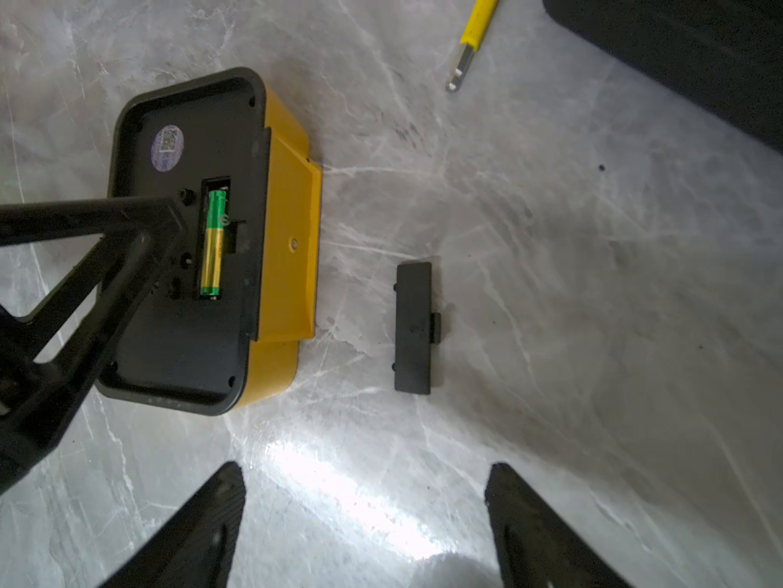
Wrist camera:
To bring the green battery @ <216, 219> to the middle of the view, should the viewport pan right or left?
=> left
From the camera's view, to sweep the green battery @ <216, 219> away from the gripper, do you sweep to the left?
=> yes
